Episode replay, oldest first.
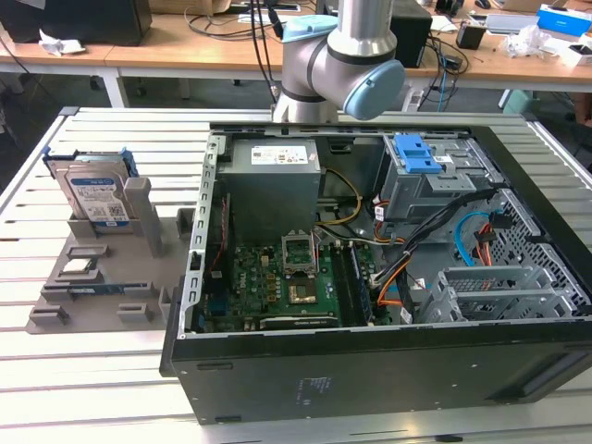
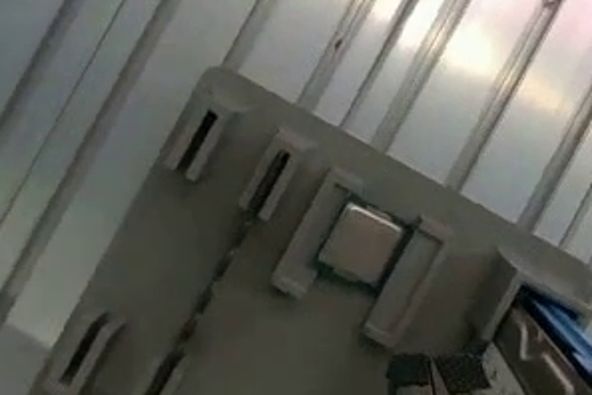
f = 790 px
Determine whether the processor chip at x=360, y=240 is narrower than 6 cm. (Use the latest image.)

Yep.

